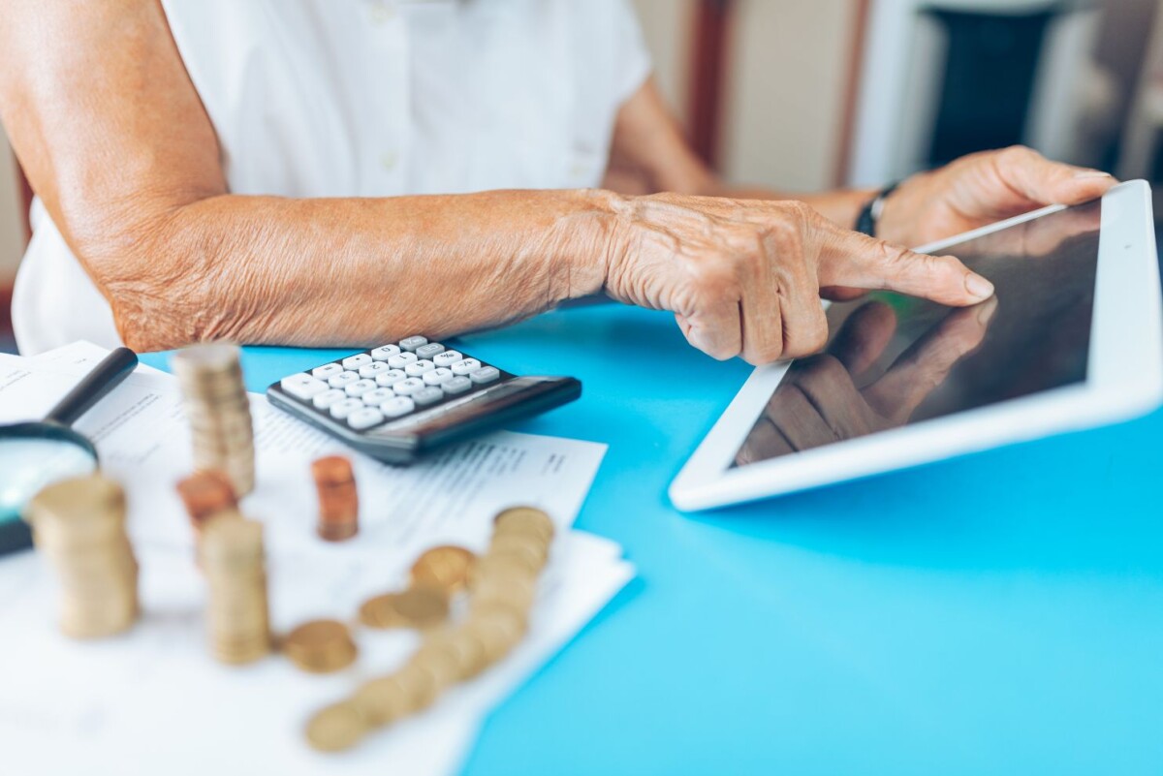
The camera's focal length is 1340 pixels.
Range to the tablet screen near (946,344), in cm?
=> 56.7
